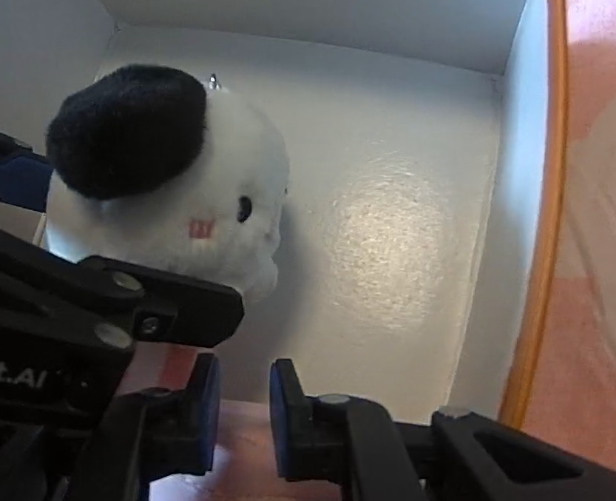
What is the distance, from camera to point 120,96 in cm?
12.4

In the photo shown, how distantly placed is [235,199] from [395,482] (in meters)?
0.092

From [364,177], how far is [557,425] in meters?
0.136

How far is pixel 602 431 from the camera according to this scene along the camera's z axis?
18.2 cm

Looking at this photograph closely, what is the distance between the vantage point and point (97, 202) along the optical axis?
13.1cm

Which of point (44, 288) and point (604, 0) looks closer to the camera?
point (44, 288)

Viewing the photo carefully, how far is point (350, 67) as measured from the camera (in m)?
0.263

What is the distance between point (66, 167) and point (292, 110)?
15.4 centimetres

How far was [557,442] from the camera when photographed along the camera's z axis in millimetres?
190

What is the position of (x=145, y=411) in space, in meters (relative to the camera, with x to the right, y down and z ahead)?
(-0.028, 0.028, 0.091)

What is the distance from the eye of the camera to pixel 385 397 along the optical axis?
224 mm

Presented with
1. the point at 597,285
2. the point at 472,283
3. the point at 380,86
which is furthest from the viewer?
the point at 380,86

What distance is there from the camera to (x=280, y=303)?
0.241m

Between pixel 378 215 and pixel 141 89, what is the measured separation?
0.462 ft

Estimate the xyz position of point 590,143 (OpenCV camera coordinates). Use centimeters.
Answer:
(11.4, -4.1, 19.8)

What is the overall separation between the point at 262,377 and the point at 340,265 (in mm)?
59

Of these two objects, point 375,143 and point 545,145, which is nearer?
point 545,145

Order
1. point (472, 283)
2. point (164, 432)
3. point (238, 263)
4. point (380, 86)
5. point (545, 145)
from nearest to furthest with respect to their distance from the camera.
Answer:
point (164, 432) < point (545, 145) < point (238, 263) < point (472, 283) < point (380, 86)

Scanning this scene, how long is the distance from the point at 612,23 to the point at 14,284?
0.791 ft

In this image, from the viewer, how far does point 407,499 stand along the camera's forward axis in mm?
64

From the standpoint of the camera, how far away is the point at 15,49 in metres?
0.214

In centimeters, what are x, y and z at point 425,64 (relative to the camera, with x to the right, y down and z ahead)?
(5.9, -9.1, 25.9)

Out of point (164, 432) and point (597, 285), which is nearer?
point (164, 432)
